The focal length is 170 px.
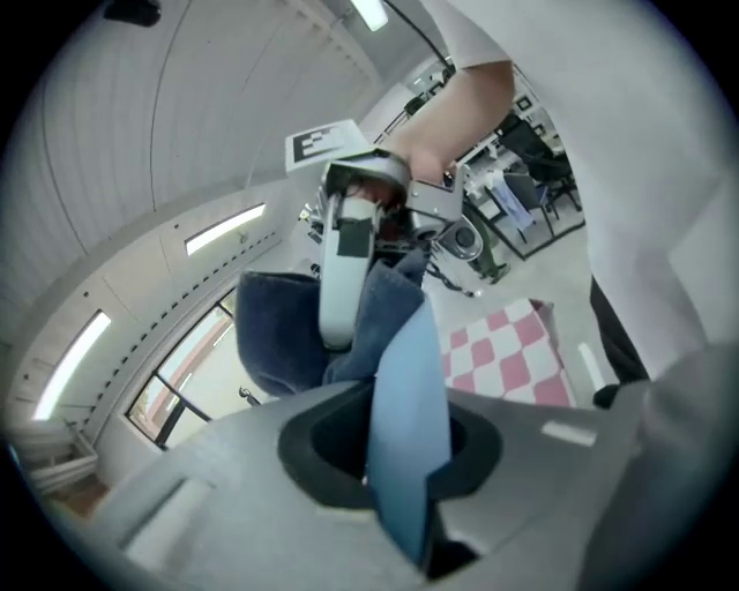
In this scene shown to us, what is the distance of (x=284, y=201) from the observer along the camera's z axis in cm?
329.9

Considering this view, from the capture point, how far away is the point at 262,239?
12.027ft

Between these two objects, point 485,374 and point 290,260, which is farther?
point 290,260

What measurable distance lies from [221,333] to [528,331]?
3.968m

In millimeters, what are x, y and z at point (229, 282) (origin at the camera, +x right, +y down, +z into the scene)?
(-2897, -217, 2815)

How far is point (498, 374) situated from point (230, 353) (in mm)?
3739

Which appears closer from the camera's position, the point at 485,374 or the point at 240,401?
the point at 485,374

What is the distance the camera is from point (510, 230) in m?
1.910

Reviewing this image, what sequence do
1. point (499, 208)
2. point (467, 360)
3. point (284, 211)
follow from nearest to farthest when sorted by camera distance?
point (467, 360), point (499, 208), point (284, 211)

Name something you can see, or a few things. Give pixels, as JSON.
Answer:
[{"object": "plate", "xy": [407, 382]}]

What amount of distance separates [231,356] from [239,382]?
496 millimetres

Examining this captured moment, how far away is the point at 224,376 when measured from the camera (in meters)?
2.249

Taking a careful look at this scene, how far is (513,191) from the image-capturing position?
1162 millimetres

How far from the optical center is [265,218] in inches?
122.63

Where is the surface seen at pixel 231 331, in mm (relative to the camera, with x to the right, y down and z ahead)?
(-2732, 725, 2678)

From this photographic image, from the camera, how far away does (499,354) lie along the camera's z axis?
0.408 meters

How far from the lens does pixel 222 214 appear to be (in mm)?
1878

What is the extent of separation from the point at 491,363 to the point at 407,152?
20.20 inches
